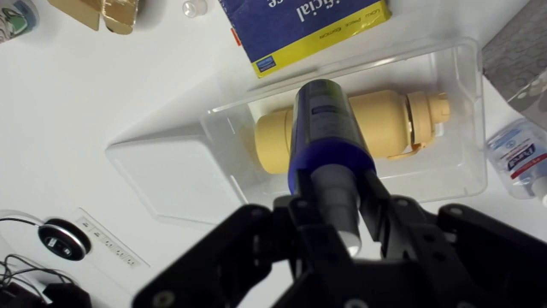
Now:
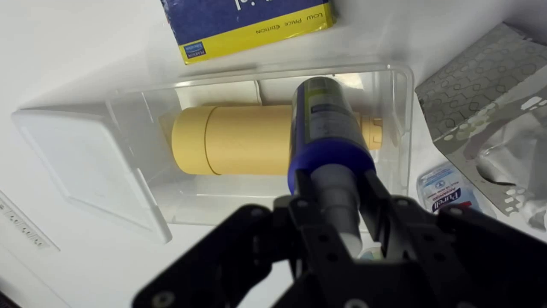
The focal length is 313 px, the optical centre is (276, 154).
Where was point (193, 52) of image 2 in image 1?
[265, 66]
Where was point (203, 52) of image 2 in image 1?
[273, 64]
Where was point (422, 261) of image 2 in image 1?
on the gripper
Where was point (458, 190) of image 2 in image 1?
[531, 145]
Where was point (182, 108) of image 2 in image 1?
[254, 118]
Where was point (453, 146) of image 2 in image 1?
[527, 103]
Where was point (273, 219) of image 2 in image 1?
on the gripper
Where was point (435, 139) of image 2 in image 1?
[508, 99]
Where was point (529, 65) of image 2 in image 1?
out of view
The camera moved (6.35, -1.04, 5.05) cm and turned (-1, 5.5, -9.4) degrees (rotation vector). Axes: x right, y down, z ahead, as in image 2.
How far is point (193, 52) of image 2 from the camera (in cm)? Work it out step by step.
In image 1: (265, 66)
Lens distortion: small
With the camera's turn undone = (265, 66) rotated by (1, -5.5, 9.4) degrees = (250, 56)
Shift in x = 250 − 193 = 57 px
Pixels from centre = 250 − 276 = -26 px
Depth = (focal length × move right − pixels from centre × move ahead) / shift = (313 × 6.35 − (-26) × 5.05) / 57 = (1987.55 − (-131.3)) / 57 = 2118.85 / 57 = 37.2 cm
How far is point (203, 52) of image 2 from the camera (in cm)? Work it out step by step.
In image 1: (273, 64)
Lens distortion: small
With the camera's turn undone = (273, 64) rotated by (1, -5.5, 9.4) degrees = (258, 56)
Shift in x = 258 − 203 = 55 px
Pixels from centre = 258 − 276 = -18 px
Depth = (focal length × move right − pixels from centre × move ahead) / shift = (313 × 6.35 − (-18) × 5.05) / 55 = (1987.55 − (-90.9)) / 55 = 2078.45 / 55 = 37.8 cm
